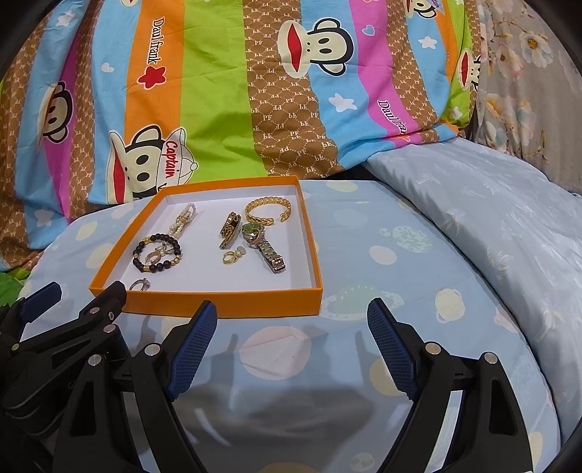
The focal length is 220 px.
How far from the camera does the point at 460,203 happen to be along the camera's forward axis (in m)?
0.244

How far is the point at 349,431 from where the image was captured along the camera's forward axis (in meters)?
0.098

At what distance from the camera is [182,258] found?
222mm

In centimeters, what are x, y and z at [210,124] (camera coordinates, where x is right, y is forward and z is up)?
(-16.2, 38.3, 23.9)

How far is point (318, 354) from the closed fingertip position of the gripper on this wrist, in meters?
0.045

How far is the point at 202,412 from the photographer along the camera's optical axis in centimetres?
10.6

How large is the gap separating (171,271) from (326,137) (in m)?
0.349

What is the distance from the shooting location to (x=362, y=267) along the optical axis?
209mm

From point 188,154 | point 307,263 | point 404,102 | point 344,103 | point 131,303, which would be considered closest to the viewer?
point 131,303

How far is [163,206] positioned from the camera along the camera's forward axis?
301 millimetres

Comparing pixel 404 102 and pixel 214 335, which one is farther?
pixel 404 102

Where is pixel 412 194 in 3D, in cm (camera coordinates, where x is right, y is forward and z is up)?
(17.6, 29.0, 7.3)

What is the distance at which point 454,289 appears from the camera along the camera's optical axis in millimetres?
178

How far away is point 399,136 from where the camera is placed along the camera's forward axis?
0.429 metres

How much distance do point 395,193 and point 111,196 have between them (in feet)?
1.830

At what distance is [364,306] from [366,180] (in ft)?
0.906

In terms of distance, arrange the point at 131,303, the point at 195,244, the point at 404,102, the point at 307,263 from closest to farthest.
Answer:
the point at 131,303, the point at 307,263, the point at 195,244, the point at 404,102

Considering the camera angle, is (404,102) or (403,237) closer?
(403,237)

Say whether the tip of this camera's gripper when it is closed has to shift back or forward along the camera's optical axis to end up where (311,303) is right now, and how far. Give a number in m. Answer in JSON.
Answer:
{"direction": "forward", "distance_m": 0.029}

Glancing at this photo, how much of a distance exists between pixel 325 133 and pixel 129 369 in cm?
44.7

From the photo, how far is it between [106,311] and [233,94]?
17.60 inches

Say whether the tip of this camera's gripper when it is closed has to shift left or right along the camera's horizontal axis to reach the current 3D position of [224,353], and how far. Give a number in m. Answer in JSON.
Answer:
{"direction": "left", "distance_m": 0.049}

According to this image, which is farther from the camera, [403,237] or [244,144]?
[244,144]

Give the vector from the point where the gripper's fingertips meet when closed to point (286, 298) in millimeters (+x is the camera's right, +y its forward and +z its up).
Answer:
(-5, 24, -1)

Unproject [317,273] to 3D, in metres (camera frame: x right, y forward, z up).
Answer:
(0.018, 0.167, -0.021)

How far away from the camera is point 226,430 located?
0.098 m

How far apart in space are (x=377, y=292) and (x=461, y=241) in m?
0.137
